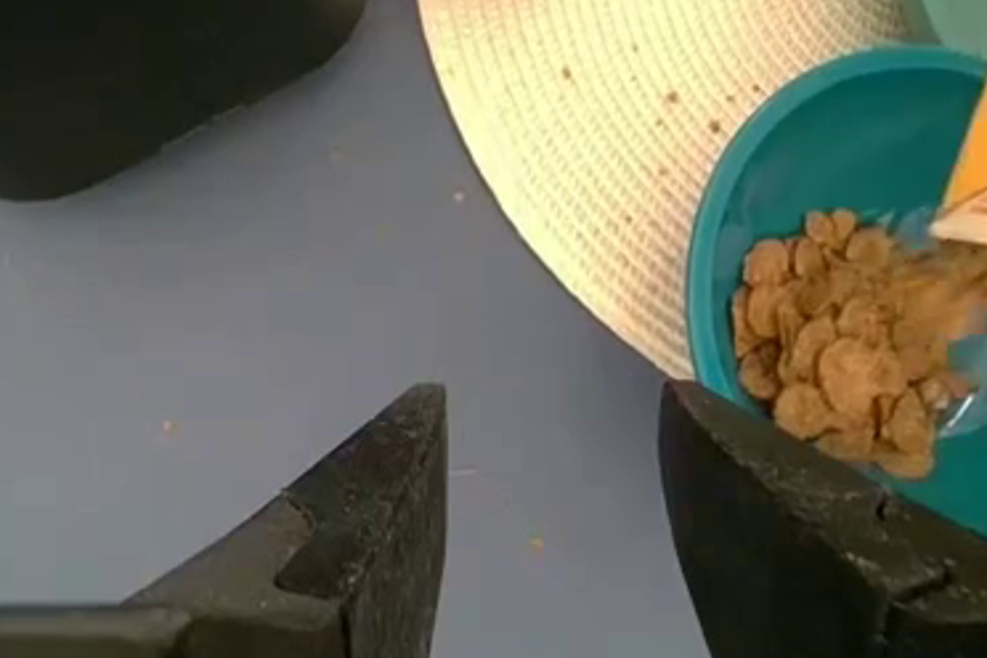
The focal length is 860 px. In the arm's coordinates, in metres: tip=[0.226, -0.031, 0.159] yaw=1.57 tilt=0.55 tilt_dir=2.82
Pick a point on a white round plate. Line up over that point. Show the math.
White round plate: pixel (693, 25)
Going straight down, the gripper lands at: (421, 417)
Gap right in the image ≈ 0.100 m
Gap up in the image ≈ 0.143 m
Image right, in the arm's axes = (cos(yaw), sin(yaw)) = (cos(1.57), sin(1.57)) = (0.001, 1.000)
Image up, in the arm's axes = (-sin(yaw), cos(yaw)) = (-1.000, 0.001)
Move = gap right × image right + gap up × image up = 0.100 × (0.001, 1.000) + 0.143 × (-1.000, 0.001) = (-0.143, 0.100) m
Target = tip + move = (0.226, -0.031) + (-0.143, 0.100) = (0.083, 0.069) m
Distance to move = √((-0.143)² + 0.100²) = 0.174 m
Lined up already (within 0.02 m)? 0.174 ≥ 0.02, so no
